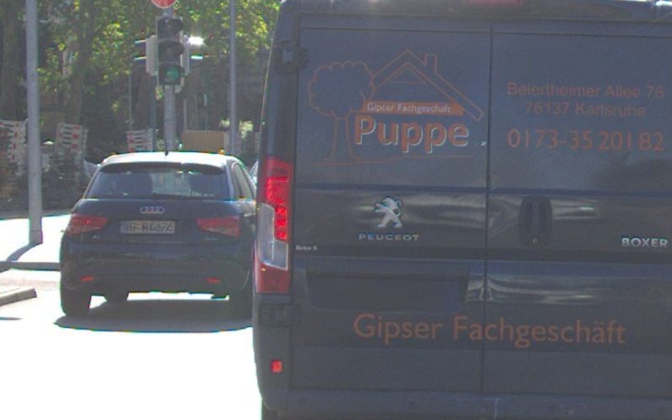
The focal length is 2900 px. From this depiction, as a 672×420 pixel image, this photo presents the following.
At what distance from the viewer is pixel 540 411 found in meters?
12.2

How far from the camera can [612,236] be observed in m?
12.1

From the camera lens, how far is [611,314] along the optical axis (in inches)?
480

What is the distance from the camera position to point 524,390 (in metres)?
12.2

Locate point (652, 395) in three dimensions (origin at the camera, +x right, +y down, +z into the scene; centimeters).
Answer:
(133, 78, 1216)

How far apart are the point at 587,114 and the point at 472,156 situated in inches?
20.1

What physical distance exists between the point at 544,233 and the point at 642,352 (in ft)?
2.13

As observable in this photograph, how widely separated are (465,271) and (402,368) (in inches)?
19.1

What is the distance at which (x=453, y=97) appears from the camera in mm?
12170

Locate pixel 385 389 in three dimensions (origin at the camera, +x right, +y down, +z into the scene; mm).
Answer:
(212, 751, 12272)

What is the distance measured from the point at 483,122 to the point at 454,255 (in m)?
0.57

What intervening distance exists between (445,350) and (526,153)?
899 mm

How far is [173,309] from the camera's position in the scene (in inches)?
1044

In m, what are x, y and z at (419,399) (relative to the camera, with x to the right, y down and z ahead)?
(0.35, 0.79, 12.16)

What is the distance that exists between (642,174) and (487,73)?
0.78m

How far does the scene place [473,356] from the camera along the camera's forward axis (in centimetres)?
1215

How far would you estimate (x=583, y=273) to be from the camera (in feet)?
39.9

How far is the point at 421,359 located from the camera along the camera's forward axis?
1225 centimetres
